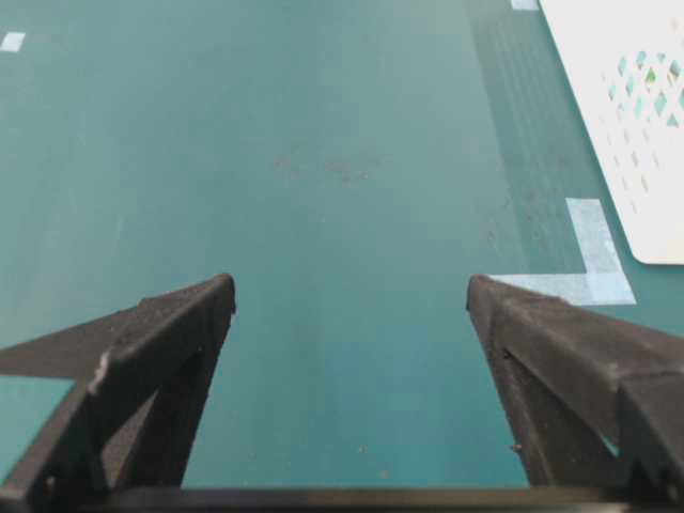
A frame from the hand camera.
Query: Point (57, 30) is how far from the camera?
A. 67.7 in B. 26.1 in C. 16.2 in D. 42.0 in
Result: C. 16.2 in
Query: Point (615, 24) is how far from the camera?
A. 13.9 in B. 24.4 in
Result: A. 13.9 in
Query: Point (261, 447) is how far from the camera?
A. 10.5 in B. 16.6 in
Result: A. 10.5 in
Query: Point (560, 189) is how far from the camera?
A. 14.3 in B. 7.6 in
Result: A. 14.3 in
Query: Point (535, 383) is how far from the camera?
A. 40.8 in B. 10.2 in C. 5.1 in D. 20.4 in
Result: C. 5.1 in
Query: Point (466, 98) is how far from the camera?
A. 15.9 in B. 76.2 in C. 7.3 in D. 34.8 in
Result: A. 15.9 in
